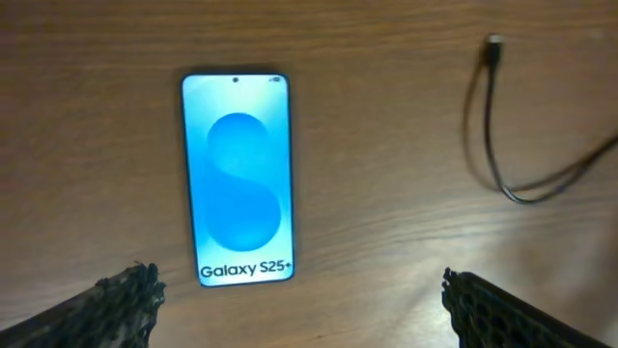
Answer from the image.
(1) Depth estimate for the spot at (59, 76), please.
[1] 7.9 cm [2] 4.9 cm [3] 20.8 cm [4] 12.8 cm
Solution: [3]
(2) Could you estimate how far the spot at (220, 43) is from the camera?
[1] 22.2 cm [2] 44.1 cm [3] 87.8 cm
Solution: [1]
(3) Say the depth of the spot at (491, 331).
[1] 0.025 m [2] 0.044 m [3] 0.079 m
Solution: [3]
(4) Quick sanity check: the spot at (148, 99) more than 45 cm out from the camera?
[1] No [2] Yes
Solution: [1]
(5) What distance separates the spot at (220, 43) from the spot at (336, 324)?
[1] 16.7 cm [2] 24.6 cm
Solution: [2]
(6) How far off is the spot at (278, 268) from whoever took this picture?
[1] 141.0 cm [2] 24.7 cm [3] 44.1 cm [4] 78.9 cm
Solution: [2]
